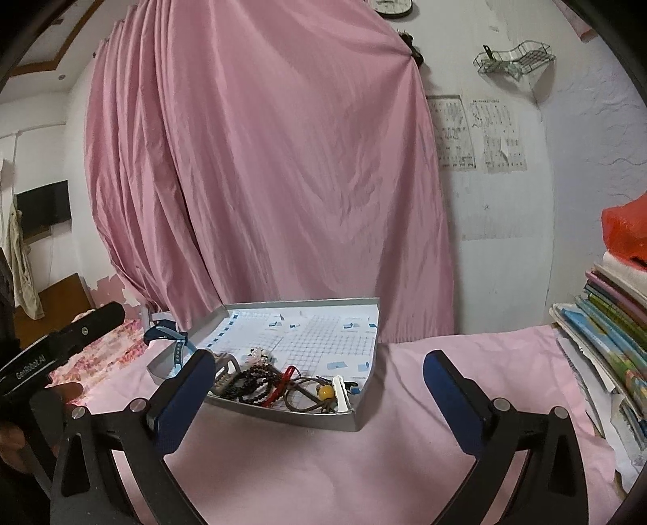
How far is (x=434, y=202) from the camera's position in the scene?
690 mm

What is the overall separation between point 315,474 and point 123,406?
33.7 centimetres

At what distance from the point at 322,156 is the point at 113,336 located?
160.4cm

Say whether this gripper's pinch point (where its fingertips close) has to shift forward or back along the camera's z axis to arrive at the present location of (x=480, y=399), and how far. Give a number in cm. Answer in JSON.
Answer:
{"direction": "back", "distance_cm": 6.4}

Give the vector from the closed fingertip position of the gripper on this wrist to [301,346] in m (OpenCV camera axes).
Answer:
(-0.030, 0.065, 0.251)

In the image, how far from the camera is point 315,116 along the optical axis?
2.152ft

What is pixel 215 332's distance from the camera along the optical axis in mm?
478

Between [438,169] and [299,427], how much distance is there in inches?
29.29

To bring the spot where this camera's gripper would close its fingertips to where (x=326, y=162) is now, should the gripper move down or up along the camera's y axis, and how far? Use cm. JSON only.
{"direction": "up", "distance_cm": 40.6}

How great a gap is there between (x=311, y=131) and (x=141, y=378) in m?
0.791

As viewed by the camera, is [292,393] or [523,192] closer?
[292,393]

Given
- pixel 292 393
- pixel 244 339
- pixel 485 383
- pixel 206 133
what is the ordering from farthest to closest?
pixel 206 133
pixel 244 339
pixel 292 393
pixel 485 383

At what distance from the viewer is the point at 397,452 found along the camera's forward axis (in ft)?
0.592

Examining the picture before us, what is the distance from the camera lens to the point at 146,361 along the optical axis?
398 millimetres

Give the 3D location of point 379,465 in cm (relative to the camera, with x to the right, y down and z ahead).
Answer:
(5.3, 16.4, 17.2)

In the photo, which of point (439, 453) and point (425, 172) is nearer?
point (439, 453)

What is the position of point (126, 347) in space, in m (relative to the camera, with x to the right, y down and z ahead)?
(-1.063, 0.361, 1.027)

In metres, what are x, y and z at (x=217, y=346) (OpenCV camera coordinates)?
(-0.188, 0.120, 0.420)

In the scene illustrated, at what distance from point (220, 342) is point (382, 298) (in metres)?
0.594

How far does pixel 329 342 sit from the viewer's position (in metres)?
0.376

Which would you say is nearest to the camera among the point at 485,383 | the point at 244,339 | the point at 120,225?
the point at 485,383

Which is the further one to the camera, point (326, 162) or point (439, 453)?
point (326, 162)

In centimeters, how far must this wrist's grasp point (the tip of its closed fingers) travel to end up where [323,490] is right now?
14.7

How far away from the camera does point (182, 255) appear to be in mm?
865

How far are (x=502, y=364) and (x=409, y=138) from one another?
2.200 feet

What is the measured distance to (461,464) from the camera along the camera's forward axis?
14.4 centimetres

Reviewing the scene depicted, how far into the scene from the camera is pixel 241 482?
17.1cm
